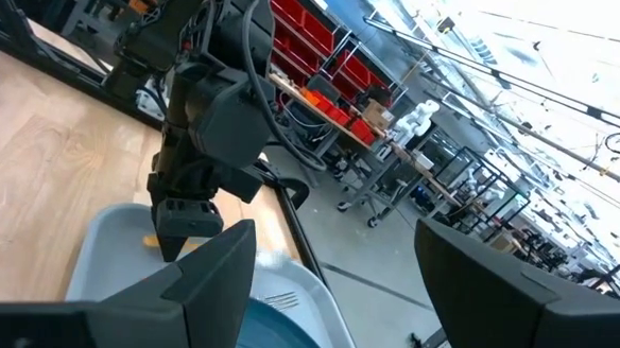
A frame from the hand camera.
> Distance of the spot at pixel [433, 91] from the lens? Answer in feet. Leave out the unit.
16.9
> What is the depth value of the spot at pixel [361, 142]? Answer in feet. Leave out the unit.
12.3
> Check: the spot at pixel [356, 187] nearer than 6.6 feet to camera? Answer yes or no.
No
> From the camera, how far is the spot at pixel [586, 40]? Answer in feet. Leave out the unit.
12.4
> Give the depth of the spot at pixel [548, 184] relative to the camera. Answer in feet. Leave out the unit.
15.4
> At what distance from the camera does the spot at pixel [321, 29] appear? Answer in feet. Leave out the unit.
12.5
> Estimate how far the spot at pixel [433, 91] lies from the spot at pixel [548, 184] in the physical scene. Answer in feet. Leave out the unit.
6.5
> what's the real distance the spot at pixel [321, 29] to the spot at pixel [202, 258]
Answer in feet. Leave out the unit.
13.4
